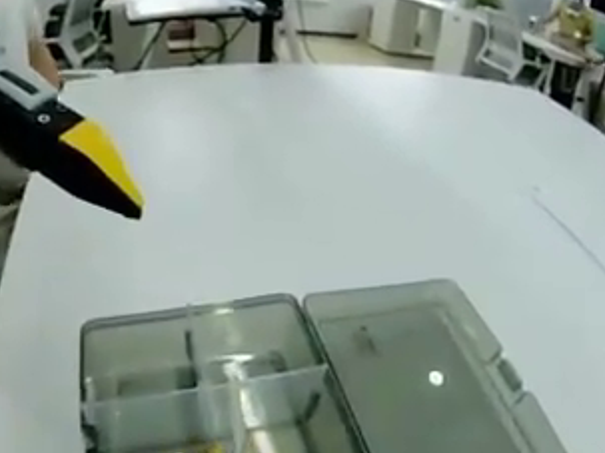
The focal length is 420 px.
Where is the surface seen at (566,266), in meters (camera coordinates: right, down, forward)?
(0.268, 0.032, 0.365)

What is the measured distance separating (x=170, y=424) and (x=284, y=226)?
204 millimetres

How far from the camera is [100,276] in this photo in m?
0.276

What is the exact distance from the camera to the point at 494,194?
454 mm

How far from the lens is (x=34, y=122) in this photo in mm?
144

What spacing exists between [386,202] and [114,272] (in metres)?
0.254

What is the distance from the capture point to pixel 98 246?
0.303m

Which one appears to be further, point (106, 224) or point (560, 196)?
point (560, 196)

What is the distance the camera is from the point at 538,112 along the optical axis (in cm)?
81.8

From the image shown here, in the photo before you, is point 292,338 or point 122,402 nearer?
point 122,402

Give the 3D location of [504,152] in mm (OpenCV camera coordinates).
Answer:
(299, -113, 568)

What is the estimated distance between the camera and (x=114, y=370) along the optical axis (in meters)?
0.200

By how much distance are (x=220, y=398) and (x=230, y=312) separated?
0.052 meters

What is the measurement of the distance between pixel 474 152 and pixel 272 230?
347 millimetres

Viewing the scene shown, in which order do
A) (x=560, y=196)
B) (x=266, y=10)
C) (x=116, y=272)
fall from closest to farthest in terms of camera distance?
(x=116, y=272) < (x=560, y=196) < (x=266, y=10)

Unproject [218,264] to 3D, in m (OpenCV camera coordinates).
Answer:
(-0.061, 0.028, 0.303)

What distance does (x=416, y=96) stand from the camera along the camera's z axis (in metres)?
0.708

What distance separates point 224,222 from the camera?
0.346 metres

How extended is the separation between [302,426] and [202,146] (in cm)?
33.5

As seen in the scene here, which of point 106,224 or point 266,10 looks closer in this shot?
point 106,224

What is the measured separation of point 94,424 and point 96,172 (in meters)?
0.106

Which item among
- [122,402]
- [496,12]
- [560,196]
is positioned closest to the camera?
[122,402]

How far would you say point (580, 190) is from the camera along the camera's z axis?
0.523m
